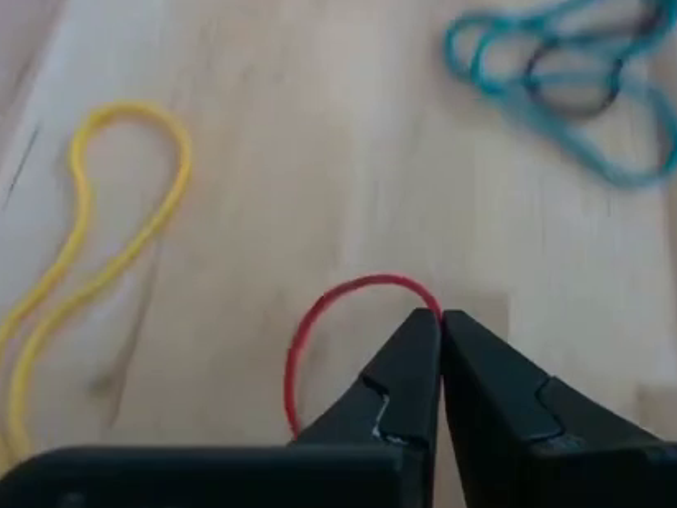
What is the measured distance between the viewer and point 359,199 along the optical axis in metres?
0.141

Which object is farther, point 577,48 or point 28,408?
point 577,48

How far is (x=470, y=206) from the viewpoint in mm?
139

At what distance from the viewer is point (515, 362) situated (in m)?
0.079

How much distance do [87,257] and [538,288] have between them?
0.112m

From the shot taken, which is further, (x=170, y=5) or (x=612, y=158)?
(x=170, y=5)

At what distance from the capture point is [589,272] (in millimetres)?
131

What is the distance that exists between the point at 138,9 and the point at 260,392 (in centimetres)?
12.1

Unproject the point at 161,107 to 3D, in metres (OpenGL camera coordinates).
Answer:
(-0.048, 0.041, -0.154)

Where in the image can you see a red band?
(316, 336)

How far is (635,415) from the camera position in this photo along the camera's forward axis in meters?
0.118

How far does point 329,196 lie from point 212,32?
0.065 m

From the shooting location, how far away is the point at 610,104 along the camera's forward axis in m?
0.149

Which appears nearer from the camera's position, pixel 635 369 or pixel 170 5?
pixel 635 369

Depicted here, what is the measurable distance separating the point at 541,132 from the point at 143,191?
0.358ft

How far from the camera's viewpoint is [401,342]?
0.088 m

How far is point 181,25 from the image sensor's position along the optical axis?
164 mm

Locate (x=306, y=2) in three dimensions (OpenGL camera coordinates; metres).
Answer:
(-0.010, 0.078, -0.166)
